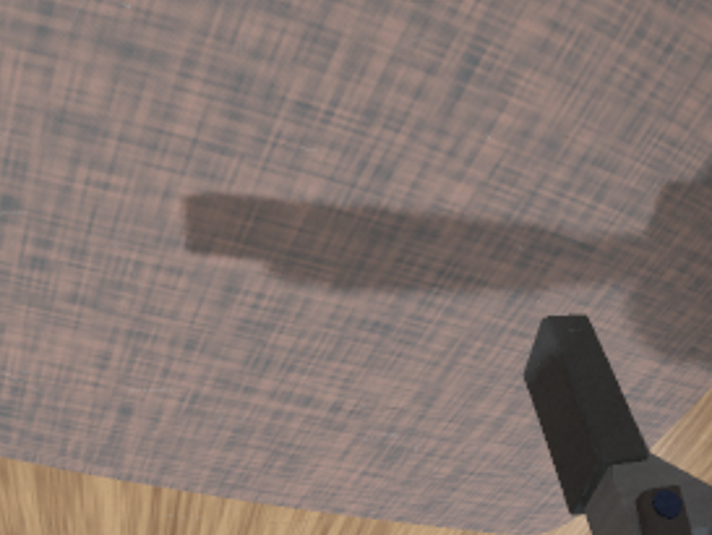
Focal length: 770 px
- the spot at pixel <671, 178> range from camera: 0.182 metres
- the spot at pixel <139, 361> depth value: 0.194 metres
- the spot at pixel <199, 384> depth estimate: 0.203 metres
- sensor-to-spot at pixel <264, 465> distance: 0.232 metres
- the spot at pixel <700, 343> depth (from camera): 0.226 metres
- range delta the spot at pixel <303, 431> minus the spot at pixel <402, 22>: 0.077 metres
